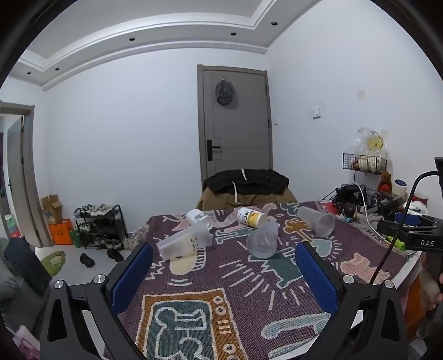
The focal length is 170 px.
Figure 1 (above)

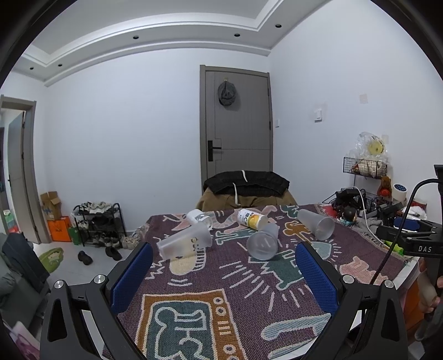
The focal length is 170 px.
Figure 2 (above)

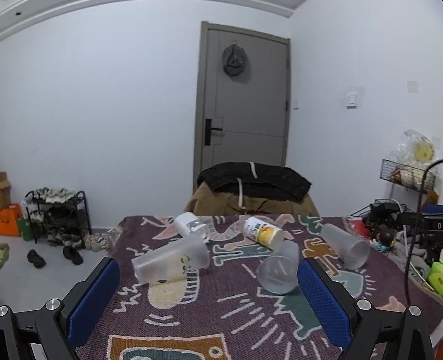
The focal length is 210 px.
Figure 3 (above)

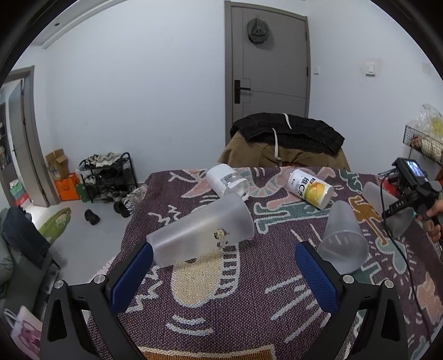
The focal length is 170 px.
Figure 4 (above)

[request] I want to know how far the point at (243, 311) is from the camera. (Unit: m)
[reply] Somewhere near 0.18 m.
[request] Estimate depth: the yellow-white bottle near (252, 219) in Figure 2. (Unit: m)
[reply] Estimated at 0.61 m.
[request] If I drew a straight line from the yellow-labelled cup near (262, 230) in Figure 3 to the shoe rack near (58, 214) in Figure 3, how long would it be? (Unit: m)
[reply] It comes to 1.82 m.
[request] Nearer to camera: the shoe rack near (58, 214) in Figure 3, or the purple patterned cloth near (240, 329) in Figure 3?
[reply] Should be the purple patterned cloth.
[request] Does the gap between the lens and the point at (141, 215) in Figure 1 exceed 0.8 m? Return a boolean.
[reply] True
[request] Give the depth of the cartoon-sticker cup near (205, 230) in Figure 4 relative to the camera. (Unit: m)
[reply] It's 0.23 m away.
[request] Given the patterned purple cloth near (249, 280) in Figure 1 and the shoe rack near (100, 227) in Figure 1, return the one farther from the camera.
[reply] My answer is the shoe rack.
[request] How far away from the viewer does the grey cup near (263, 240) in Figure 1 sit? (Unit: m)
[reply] Depth: 0.44 m.
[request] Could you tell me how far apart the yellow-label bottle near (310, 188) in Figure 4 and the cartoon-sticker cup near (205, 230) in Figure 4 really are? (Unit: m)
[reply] Close to 0.26 m.
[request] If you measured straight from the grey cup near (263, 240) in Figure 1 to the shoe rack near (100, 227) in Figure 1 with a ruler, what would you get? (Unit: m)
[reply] Around 1.92 m.
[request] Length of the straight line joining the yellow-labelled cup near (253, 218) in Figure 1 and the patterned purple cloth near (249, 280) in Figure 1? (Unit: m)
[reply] Somewhere around 0.28 m.
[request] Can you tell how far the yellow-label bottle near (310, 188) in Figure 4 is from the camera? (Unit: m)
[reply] Close to 0.35 m.
